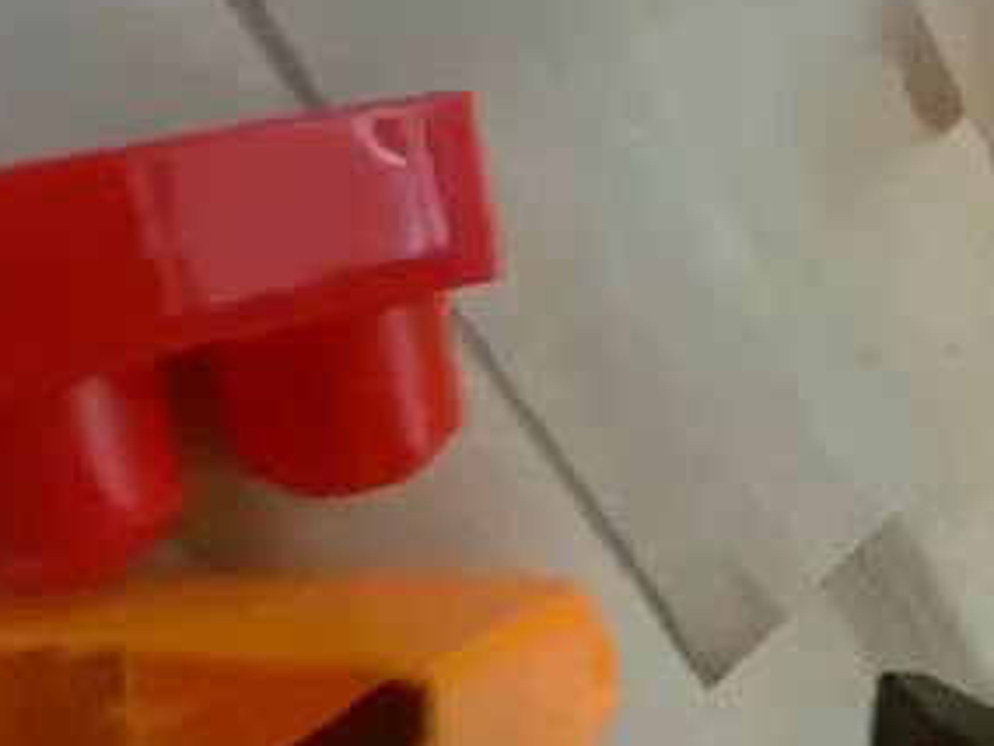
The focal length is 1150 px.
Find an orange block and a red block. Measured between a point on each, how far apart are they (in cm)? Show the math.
Orange block: pixel (470, 712), depth ~ 10.1 cm
Red block: pixel (120, 257), depth ~ 10.0 cm
Difference across the image ~ 5.0 cm
Depth difference = 10.1 - 10.0 = 0.1 cm
Distance = sqrt(difference across the image**2 + depth difference**2) = sqrt(5.0**2 + 0.1**2) = 5.0 cm
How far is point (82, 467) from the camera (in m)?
0.106
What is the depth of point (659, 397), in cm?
16.1
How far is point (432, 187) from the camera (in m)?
0.110
